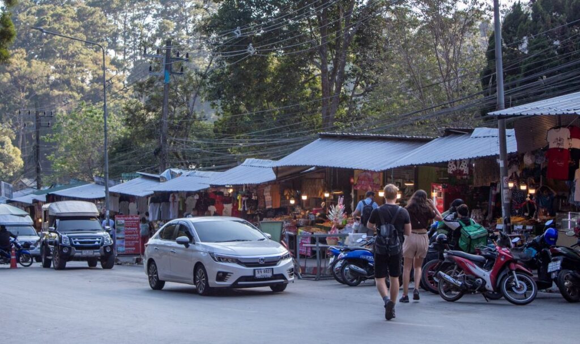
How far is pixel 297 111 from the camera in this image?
40969 mm

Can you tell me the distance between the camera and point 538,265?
12305 millimetres

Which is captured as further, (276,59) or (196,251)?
(276,59)

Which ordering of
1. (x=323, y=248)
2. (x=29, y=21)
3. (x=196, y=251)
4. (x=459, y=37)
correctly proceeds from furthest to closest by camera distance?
1. (x=29, y=21)
2. (x=459, y=37)
3. (x=323, y=248)
4. (x=196, y=251)

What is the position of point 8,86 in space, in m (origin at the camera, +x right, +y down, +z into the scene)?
(-29.66, -8.94, 74.62)

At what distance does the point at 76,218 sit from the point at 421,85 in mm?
17259

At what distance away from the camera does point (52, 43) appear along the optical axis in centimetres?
7856

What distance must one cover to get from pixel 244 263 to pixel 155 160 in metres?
36.7

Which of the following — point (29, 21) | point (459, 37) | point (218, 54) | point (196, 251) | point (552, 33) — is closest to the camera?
point (196, 251)

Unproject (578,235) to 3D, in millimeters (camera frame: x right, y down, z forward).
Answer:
(5183, 1139, 12734)

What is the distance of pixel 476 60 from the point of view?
35.5 meters

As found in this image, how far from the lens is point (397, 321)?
9.85 metres

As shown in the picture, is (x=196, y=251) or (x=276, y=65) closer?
(x=196, y=251)

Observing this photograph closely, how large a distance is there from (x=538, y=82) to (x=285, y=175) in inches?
367

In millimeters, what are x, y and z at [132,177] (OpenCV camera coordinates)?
(-9720, 349, 43688)

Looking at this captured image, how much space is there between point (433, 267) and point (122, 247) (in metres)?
18.3

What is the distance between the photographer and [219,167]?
43281 mm

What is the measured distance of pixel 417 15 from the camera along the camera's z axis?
110 feet

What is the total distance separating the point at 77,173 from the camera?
60.9 meters

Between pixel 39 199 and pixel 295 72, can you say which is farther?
pixel 39 199

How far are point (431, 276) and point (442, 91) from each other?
77.7 ft

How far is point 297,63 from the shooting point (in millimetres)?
41375

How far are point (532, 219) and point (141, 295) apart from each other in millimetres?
9620
